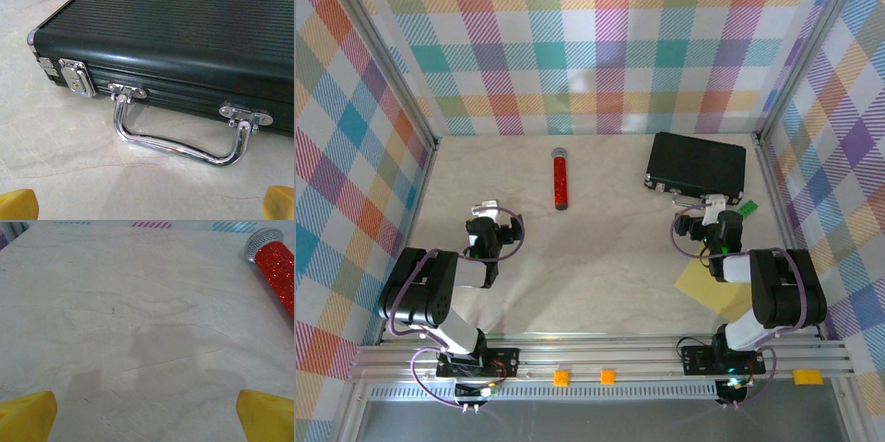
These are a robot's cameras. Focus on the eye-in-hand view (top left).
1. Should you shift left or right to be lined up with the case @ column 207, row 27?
Pretty sure it's right.
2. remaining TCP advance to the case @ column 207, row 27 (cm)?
Roughly 11.5 cm.
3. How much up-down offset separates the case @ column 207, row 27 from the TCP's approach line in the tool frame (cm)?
Go 5.6 cm up.
